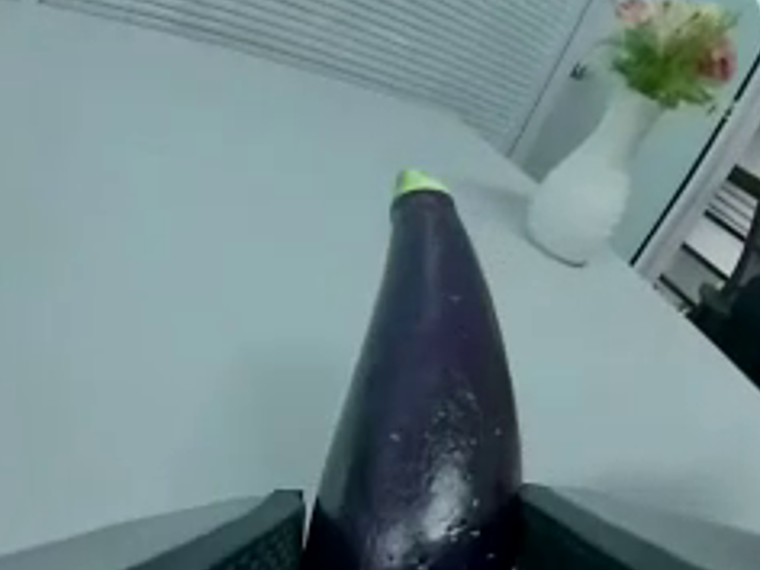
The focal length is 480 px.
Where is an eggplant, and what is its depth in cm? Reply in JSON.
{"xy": [417, 510], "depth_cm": 8.9}
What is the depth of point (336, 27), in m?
0.893
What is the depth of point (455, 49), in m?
1.034
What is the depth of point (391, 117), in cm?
78.6
